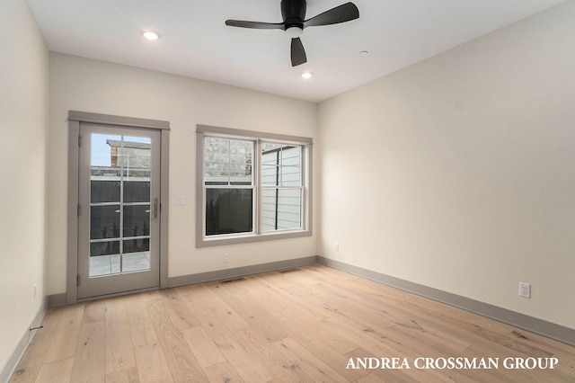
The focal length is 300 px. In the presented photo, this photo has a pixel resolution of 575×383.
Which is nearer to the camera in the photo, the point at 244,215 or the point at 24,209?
the point at 24,209

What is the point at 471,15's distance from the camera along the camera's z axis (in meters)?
2.65

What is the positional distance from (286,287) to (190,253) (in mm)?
1381

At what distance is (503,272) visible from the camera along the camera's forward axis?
2869 mm

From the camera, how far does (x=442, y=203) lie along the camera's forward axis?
3375 millimetres

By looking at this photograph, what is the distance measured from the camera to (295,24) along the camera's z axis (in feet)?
7.81

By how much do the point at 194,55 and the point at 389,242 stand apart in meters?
3.36

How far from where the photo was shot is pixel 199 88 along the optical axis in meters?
4.11

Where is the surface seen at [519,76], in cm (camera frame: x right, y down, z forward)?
(218, -107, 277)

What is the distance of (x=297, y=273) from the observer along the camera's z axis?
4.52 m

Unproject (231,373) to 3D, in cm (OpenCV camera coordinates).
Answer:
(-39, 127, 206)

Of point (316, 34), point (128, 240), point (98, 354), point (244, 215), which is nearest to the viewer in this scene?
point (98, 354)

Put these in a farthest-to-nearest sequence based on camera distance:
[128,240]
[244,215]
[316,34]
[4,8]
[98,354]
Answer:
[244,215] → [128,240] → [316,34] → [98,354] → [4,8]

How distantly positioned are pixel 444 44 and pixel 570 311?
275cm

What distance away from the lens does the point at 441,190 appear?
11.1ft

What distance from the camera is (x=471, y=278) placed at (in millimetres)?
3107

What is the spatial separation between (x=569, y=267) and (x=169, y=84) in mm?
4654

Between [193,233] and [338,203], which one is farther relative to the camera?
[338,203]

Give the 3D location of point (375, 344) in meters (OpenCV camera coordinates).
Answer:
(0.73, 1.27, 2.45)

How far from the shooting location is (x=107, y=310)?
3.16 metres

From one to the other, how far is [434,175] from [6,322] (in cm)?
404

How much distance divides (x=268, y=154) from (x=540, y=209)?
353 cm

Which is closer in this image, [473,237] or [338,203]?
[473,237]
